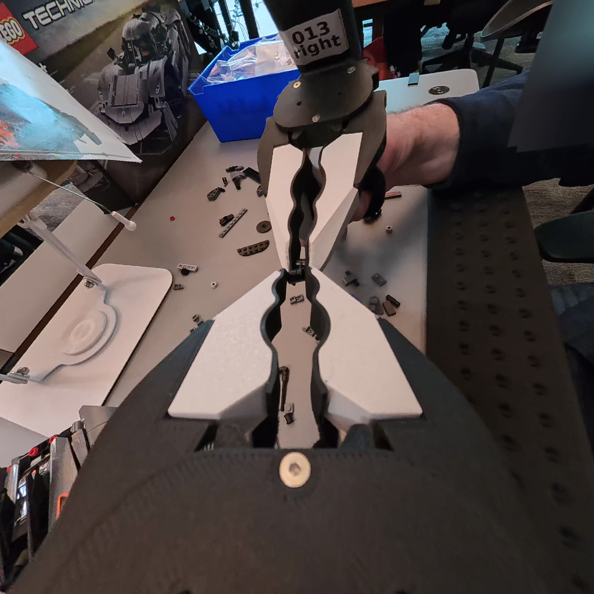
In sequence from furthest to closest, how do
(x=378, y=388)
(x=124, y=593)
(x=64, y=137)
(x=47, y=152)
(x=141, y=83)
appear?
(x=141, y=83)
(x=64, y=137)
(x=47, y=152)
(x=378, y=388)
(x=124, y=593)

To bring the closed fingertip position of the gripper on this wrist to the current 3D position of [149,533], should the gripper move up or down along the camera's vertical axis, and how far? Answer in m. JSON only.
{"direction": "down", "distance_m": 0.055}

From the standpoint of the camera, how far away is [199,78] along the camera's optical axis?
47.7 cm

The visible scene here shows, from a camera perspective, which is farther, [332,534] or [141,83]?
[141,83]

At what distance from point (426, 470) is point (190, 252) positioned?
0.393m

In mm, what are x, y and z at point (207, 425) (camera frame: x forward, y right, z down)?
(61, -22, 31)

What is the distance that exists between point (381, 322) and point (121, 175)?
1.783ft

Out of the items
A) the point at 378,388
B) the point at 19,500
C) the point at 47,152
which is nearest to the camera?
the point at 378,388

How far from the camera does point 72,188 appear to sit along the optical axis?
0.637 m

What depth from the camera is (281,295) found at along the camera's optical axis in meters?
0.124

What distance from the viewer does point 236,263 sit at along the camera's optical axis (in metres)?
0.347

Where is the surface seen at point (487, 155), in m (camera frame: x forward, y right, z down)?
(0.261, 0.199, -0.149)

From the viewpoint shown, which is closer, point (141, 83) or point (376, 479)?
point (376, 479)

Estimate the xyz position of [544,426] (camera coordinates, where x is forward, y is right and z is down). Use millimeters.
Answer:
(174, 173, 90)

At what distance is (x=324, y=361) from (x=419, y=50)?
213.7 centimetres

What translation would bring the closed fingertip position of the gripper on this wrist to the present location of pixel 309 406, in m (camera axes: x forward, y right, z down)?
(0.081, 0.011, 0.117)

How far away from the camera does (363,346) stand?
0.083m

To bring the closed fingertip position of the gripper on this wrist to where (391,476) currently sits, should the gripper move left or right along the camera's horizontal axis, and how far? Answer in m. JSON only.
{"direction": "right", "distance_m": 0.018}

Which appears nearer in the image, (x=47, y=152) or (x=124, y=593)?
(x=124, y=593)

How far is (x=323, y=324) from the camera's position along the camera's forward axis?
0.322 feet

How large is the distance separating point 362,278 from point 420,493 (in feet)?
0.847

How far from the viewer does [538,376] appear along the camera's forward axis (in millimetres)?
190

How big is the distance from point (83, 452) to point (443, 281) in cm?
34.0

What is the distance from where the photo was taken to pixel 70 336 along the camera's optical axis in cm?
32.4

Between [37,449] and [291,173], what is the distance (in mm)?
290

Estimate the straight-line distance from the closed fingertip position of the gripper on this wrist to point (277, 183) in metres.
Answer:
0.069

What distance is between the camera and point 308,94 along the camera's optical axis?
7.09 inches
